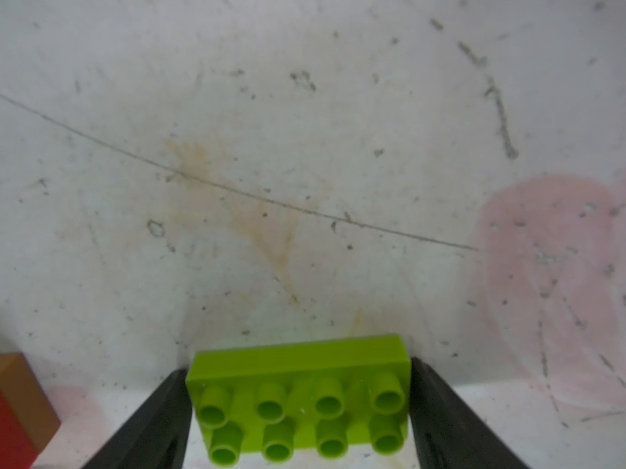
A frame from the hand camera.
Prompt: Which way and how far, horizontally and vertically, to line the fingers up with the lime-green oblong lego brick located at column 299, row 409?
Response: 0.000 metres right / 0.001 metres down

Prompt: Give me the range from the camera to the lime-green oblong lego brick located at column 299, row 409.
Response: approx. 0.089 metres

